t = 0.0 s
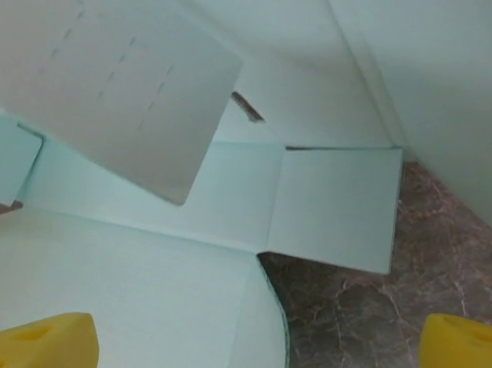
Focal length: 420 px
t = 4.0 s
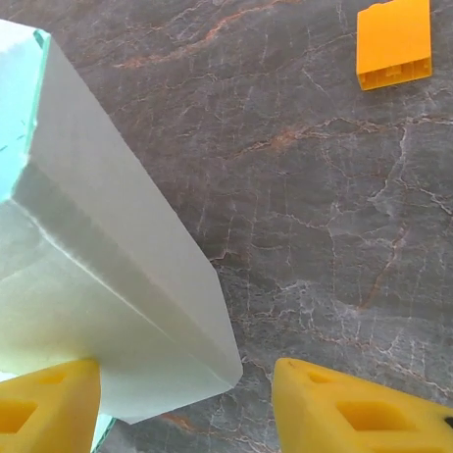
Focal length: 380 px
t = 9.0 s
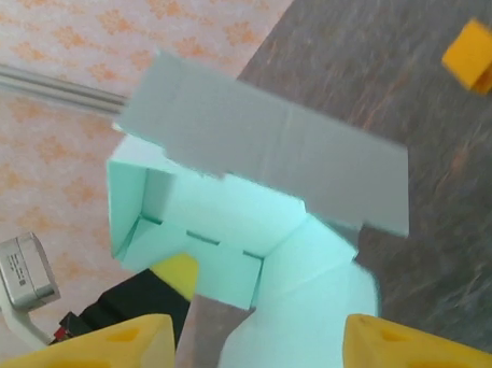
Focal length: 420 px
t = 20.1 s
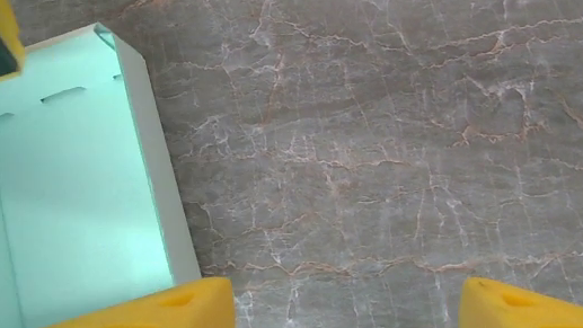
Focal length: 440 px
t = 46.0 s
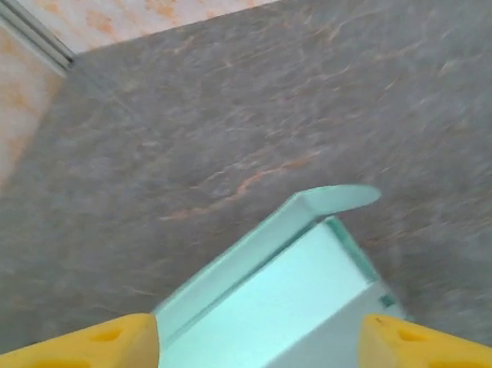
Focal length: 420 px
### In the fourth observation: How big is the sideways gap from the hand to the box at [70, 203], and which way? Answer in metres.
left: 0.153 metres

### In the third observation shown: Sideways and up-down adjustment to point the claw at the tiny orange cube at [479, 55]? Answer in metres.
right: 0.141 metres and up: 0.025 metres

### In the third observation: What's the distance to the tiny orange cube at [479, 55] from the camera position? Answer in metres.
0.266 metres

